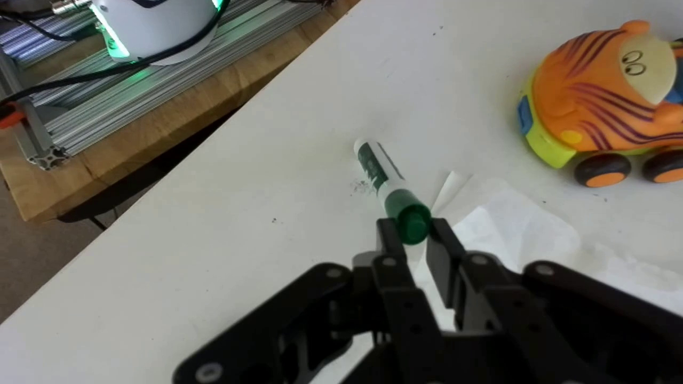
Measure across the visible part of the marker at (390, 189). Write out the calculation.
Real size ≈ 1.6 cm
Edge pixels: (377, 197), (405, 181)
Apparent size = √((405 - 377)² + (197 - 181)²) = 32 px
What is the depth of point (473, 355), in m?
0.09
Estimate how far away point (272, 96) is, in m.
0.29
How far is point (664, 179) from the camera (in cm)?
24.0
